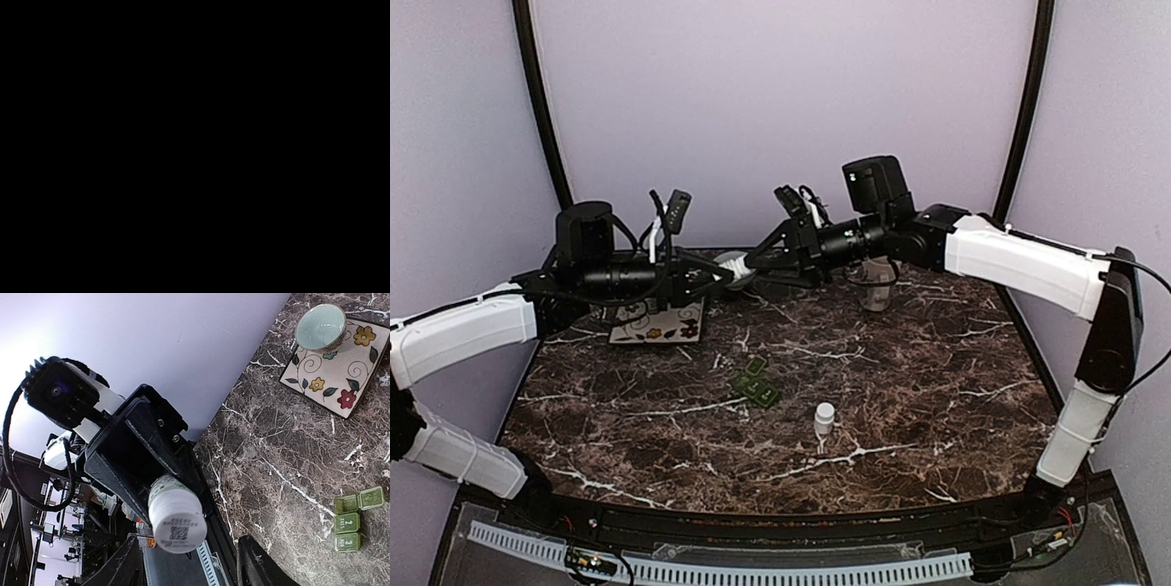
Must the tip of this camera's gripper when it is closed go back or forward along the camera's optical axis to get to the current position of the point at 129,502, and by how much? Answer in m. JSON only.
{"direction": "forward", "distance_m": 0.033}

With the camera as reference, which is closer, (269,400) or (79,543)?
(269,400)

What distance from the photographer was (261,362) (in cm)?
54.2

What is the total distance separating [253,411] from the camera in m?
0.520

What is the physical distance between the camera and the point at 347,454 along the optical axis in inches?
11.03

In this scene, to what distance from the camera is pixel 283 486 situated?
38.0cm

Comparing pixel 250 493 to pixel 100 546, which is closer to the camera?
pixel 250 493

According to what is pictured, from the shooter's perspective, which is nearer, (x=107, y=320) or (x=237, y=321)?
(x=107, y=320)

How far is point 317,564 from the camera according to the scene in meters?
0.260

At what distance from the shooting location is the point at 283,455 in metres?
0.402

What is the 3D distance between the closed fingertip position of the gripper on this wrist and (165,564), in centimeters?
66.9

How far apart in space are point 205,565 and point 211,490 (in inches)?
8.23

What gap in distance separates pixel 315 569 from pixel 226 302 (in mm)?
682

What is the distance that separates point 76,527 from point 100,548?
1.785 ft

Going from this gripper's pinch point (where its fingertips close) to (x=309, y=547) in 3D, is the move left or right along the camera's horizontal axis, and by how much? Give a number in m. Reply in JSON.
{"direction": "right", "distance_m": 0.205}

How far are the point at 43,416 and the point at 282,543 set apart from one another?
0.746m

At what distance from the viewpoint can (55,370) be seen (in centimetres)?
10.4

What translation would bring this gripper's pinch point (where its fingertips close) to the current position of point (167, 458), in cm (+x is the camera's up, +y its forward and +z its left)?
(4.0, 3.5, 1.4)

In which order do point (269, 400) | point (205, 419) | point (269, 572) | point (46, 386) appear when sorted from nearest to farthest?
point (269, 572), point (46, 386), point (269, 400), point (205, 419)

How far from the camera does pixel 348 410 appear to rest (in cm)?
28.0

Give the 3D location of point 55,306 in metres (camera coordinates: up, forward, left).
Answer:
(0.364, 0.411, 0.366)

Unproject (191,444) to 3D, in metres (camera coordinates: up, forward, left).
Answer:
(-0.015, 0.758, -0.008)

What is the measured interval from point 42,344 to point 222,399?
2.000 ft

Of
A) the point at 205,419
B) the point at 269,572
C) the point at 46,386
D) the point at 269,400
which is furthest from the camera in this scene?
the point at 205,419

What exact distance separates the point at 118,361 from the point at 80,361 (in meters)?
0.115

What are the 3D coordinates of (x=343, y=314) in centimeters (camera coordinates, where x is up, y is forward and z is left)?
(22.6, 25.9, -27.9)

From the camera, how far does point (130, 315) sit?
1.601 ft
